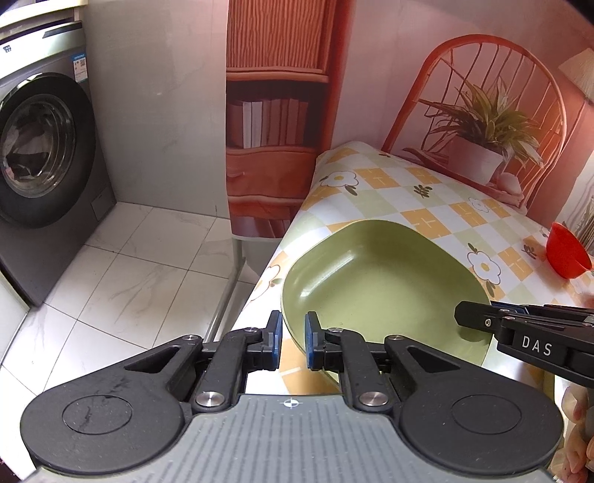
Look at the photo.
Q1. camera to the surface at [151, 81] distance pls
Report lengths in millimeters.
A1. 712 mm

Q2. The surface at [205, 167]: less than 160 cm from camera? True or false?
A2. true

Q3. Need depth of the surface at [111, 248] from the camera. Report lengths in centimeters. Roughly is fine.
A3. 91 cm

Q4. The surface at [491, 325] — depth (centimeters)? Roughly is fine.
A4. 14 cm

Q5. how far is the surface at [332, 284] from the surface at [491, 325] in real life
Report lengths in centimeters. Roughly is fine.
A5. 12 cm

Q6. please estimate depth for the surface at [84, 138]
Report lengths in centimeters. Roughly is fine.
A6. 72 cm

